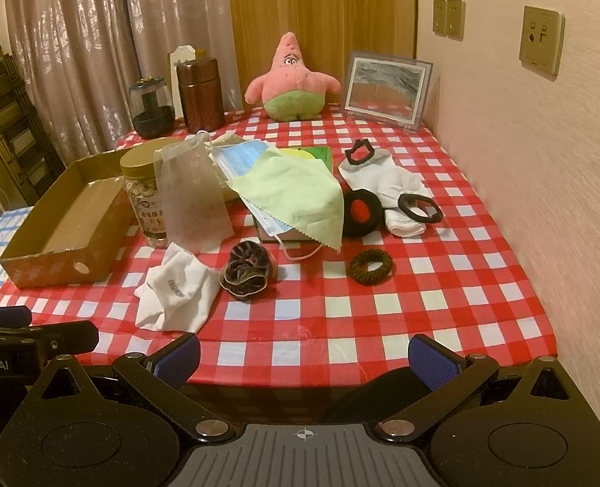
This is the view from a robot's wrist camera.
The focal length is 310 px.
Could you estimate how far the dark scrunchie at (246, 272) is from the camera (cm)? about 34.1 cm
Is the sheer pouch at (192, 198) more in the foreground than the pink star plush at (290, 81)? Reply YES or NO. YES
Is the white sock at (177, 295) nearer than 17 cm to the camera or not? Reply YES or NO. NO
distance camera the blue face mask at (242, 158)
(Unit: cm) about 41.1 cm
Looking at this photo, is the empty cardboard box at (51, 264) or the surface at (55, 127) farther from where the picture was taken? the surface at (55, 127)
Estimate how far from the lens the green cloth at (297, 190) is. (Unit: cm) about 35.3 cm
